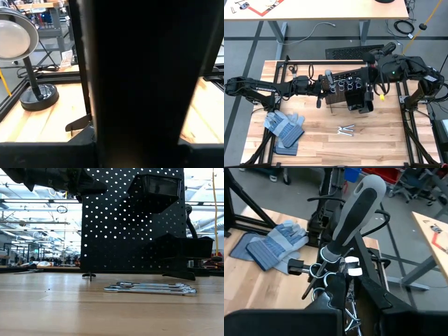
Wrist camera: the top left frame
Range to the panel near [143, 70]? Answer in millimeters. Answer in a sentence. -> The camera is separated from the panel near [143, 70] by 47 millimeters.
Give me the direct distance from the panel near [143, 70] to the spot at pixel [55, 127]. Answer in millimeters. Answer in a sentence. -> The direct distance between the panel near [143, 70] and the spot at pixel [55, 127] works out to 388 millimeters.
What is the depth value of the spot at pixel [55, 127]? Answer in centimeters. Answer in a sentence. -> Seen from the camera, the spot at pixel [55, 127] lies at a depth of 38.3 centimeters.
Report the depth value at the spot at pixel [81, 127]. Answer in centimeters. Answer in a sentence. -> The z-distance from the camera to the spot at pixel [81, 127] is 37.7 centimeters.
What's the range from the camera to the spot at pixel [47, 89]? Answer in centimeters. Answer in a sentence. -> The camera is separated from the spot at pixel [47, 89] by 49.1 centimeters.
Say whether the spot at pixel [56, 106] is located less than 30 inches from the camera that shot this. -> yes
